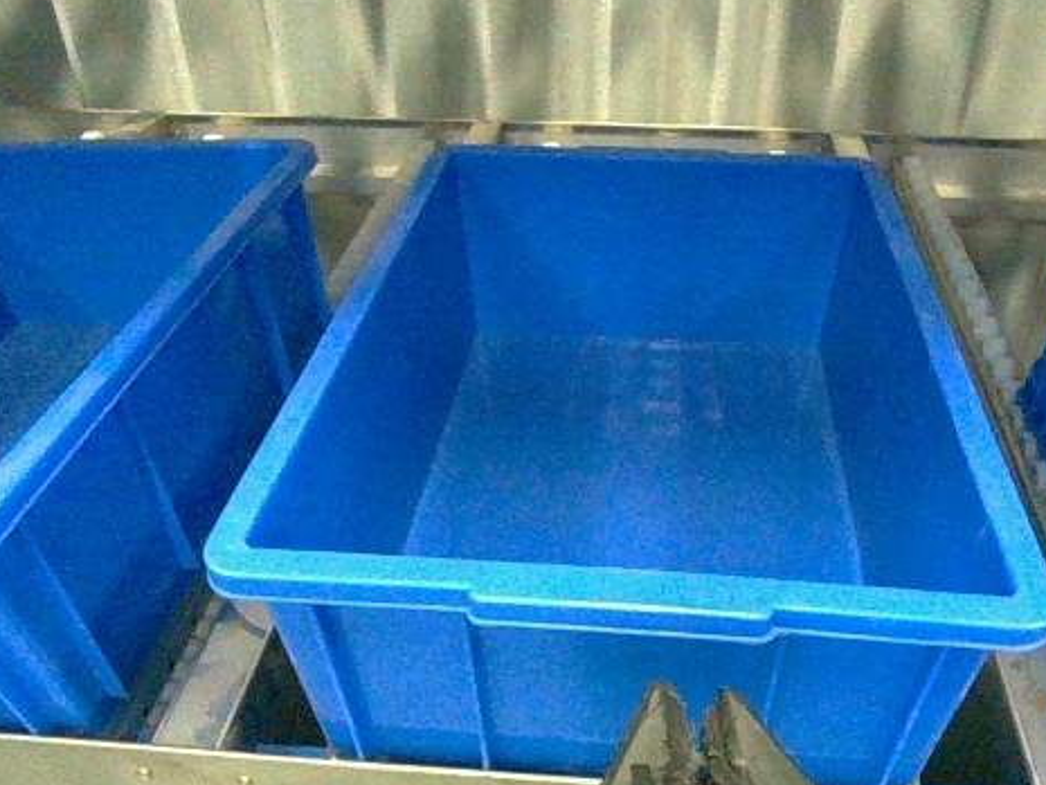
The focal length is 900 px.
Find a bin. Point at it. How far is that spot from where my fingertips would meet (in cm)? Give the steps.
Where the fingertips would meet: pixel (682, 704), depth ≈ 10.2 cm
Bin: pixel (633, 419), depth ≈ 72.3 cm
Ahead = object depth − fingertip depth = 72.3 − 10.2 = 62.1 cm
Right of the fingertips ≈ 1.5 cm
Down from the fingertips ≈ -9.8 cm
Straight-line distance = √(ahead² + right² + down²) = √(62.1² + 1.5² + (-9.8)²) = 62.9 cm
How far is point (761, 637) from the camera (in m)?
0.344
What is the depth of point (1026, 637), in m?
0.341
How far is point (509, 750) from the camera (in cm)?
45.0
